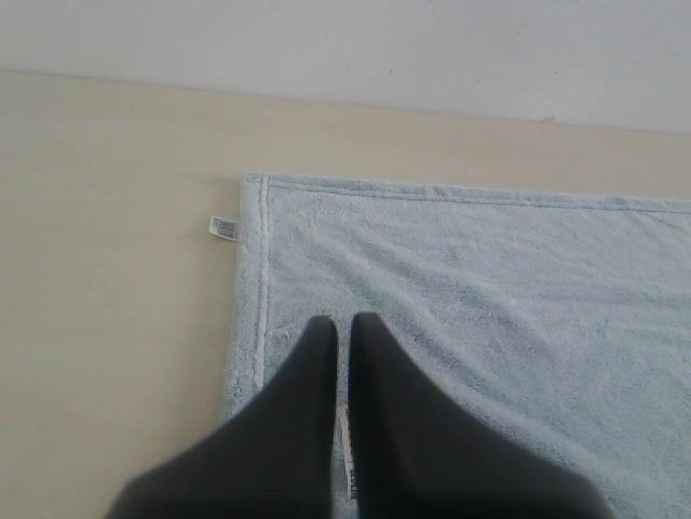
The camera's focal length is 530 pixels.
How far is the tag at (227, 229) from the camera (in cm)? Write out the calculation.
Actual size ≈ 2.2 cm
Opposite edges: (210, 226), (237, 231)
Size in pixels = √((237 - 210)² + (231 - 226)²) = 27 px
Depth = focal length · actual size / size in pixels = 530 · 2.2 / 27 = 43.2 cm
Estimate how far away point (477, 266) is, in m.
0.42
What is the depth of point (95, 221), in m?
0.41
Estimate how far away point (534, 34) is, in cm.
62.2
